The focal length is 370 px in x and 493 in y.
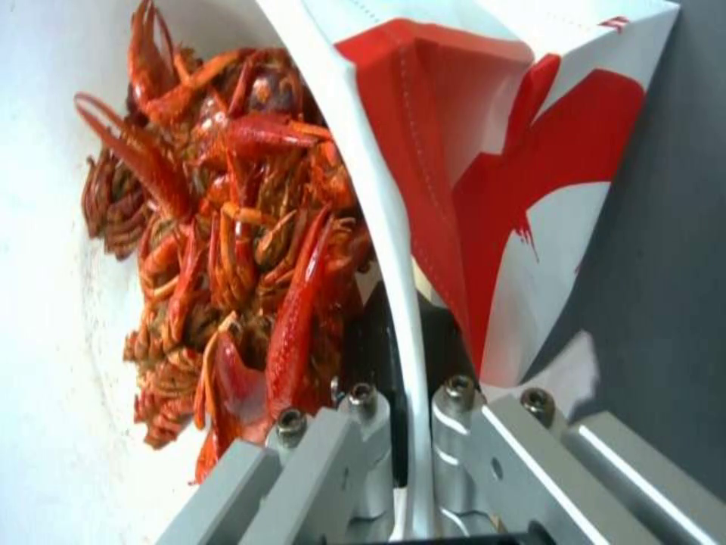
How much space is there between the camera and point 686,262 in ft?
0.850

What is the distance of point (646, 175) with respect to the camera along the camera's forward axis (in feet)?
0.893

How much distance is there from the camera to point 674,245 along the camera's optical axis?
262 millimetres

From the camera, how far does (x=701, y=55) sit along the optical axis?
244 millimetres

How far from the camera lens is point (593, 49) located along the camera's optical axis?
0.186m

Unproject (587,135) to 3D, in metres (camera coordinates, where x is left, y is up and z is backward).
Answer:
(-0.125, 0.057, -0.203)

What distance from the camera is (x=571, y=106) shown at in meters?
0.190

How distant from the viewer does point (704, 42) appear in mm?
242

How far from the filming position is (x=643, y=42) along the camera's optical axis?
8.10 inches

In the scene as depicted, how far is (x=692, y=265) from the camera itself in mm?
258
